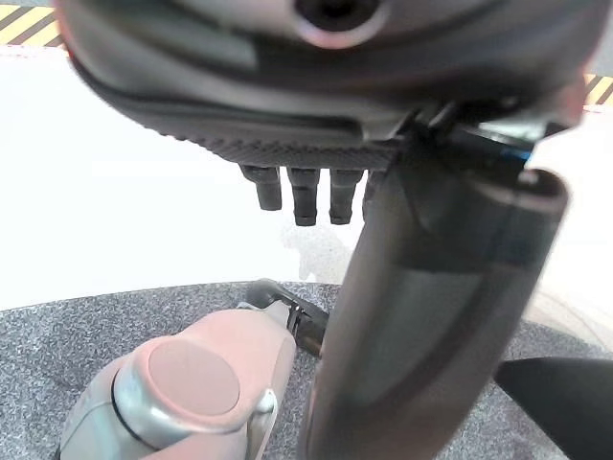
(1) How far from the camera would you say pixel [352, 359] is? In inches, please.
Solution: About 2.6 inches from the camera.
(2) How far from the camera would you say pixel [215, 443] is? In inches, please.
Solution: About 5.9 inches from the camera.
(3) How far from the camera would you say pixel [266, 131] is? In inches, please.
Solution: About 2.4 inches from the camera.
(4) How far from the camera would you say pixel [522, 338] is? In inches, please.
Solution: About 23.0 inches from the camera.
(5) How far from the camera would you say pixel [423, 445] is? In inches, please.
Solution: About 2.7 inches from the camera.
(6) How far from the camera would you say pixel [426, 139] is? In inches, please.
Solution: About 2.3 inches from the camera.
